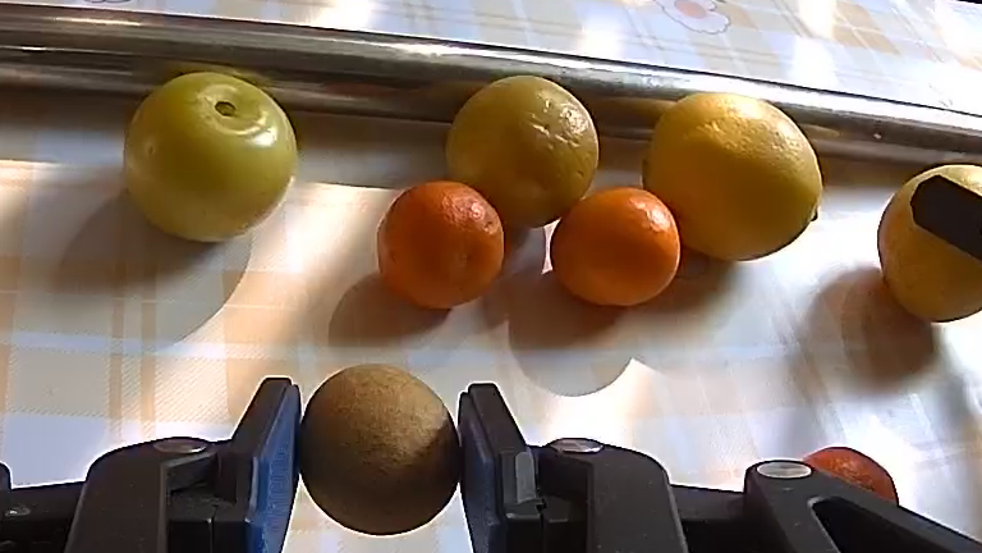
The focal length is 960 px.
Sweeping a vertical line from the image's left edge toward its right, would it reach the small round brown fruit @ column 380, row 447 before the long steel tube @ column 9, row 48? no
Flicking between left and right images of a stereo camera here, which would appear to jump less: the small round brown fruit @ column 380, row 447 or the green citrus @ column 210, row 156? the green citrus
Which side of the small round brown fruit @ column 380, row 447, left or right from the camera's view, can a gripper come in from sideways with no risk of bumping the long steel tube @ column 9, row 48? right
Which fits the blank to make this true, farther from or closer to: 'the small round brown fruit @ column 380, row 447 is ___ the camera than the green citrus @ column 210, row 156'? closer to
